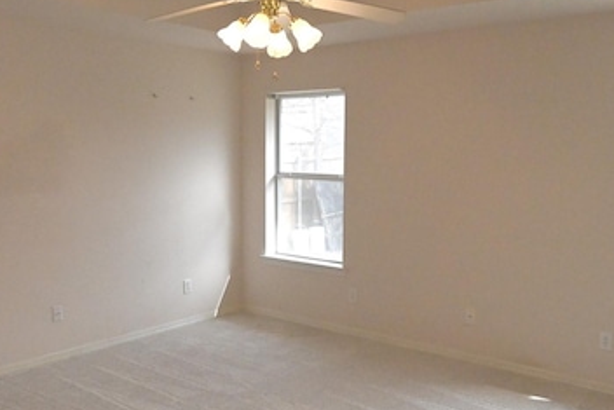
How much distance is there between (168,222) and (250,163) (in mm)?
979

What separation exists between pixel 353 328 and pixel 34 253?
8.21ft

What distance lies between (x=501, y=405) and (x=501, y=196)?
1.41 metres

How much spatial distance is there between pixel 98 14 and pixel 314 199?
2.30m

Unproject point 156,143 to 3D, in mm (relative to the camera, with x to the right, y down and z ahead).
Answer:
(-1208, -485, 5001)

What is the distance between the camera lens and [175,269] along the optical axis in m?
5.24

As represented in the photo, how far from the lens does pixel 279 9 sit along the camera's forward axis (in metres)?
2.61

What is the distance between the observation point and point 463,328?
445cm

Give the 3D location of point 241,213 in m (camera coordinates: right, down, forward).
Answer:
(-0.61, 0.09, 5.78)

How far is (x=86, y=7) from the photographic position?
380cm

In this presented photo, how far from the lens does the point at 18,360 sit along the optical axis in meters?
4.22

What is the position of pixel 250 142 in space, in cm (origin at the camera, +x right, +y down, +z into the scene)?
(-51, -57, 566)

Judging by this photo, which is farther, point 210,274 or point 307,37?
point 210,274

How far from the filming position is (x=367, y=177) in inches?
193

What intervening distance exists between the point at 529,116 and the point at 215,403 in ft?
8.91

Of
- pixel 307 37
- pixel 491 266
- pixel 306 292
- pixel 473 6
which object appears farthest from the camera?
pixel 306 292

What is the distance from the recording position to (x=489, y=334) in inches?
170

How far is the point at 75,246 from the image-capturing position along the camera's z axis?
14.9ft

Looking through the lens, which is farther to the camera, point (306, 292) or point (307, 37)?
point (306, 292)

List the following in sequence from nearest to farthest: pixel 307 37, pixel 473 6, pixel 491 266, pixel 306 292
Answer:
pixel 307 37 < pixel 473 6 < pixel 491 266 < pixel 306 292

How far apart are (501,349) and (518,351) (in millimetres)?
127

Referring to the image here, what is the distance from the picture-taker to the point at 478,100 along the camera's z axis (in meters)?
4.26

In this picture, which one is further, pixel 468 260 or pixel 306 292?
pixel 306 292
